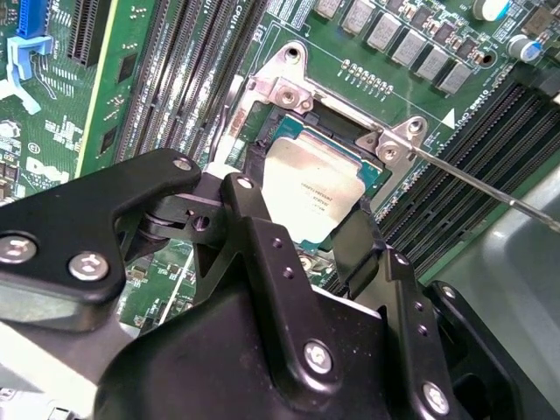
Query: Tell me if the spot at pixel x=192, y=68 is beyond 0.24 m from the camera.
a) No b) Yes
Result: a) No
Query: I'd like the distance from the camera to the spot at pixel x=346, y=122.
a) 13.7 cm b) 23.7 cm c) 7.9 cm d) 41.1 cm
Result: a) 13.7 cm
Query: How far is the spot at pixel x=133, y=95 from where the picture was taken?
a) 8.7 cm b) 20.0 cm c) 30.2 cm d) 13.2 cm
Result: d) 13.2 cm
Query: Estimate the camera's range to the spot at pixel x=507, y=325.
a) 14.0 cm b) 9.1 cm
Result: a) 14.0 cm
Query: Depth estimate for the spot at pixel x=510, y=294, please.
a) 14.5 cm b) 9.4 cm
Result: a) 14.5 cm
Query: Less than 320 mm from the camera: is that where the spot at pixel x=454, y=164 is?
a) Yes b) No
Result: a) Yes
